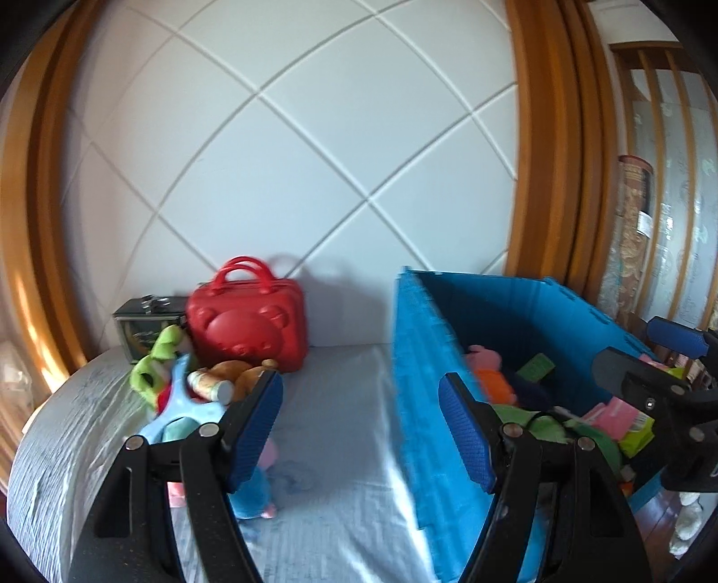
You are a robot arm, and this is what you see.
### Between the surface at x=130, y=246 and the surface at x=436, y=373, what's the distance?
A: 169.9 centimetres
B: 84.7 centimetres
B: 84.7 centimetres

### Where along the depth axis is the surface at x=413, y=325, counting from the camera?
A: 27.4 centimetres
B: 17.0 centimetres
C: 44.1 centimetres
C: 44.1 centimetres

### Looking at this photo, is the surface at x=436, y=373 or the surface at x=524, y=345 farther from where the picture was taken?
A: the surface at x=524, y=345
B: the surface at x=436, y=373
A: the surface at x=524, y=345

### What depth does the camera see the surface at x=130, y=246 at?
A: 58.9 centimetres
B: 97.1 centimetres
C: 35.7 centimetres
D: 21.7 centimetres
A: 58.9 centimetres

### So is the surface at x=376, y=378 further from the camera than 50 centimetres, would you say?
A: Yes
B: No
A: Yes

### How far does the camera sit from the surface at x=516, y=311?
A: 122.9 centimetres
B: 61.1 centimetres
B: 61.1 centimetres

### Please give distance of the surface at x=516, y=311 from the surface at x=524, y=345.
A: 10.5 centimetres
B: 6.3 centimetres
A: 10.5 centimetres

